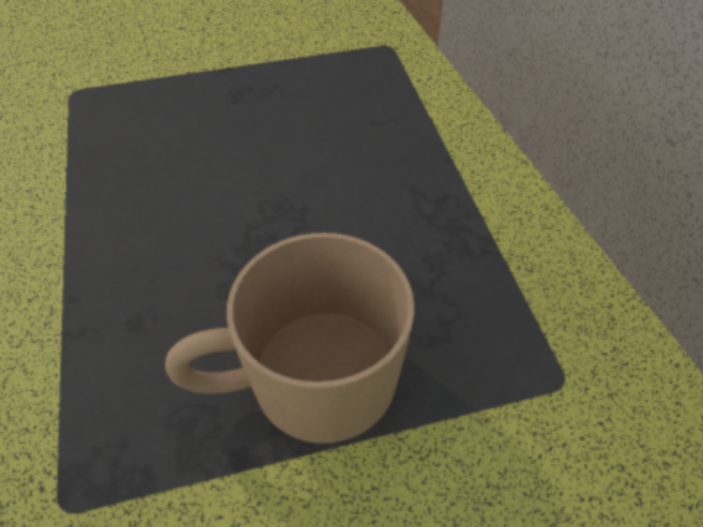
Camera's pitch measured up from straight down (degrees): 38
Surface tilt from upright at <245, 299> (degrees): 3
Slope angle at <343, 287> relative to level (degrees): 86
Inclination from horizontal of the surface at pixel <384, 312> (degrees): 86
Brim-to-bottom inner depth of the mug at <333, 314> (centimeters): 6.0
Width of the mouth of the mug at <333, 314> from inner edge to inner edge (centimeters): 7.7
